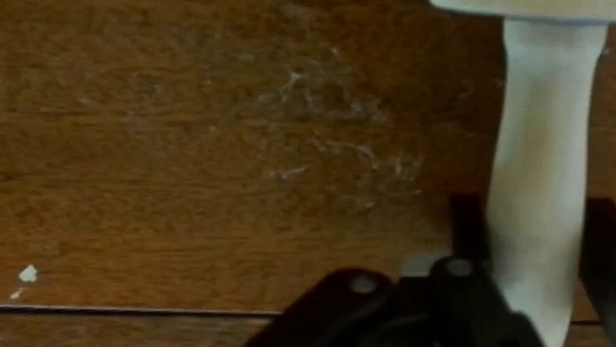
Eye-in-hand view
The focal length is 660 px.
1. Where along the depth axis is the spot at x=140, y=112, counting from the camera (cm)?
17.6 cm
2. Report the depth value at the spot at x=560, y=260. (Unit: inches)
5.7 in
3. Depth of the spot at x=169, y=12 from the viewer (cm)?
16.8 cm
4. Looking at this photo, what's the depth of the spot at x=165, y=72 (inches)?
6.8 in
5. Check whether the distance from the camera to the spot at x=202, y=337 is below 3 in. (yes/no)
no
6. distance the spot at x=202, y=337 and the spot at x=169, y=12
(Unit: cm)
9.0 cm
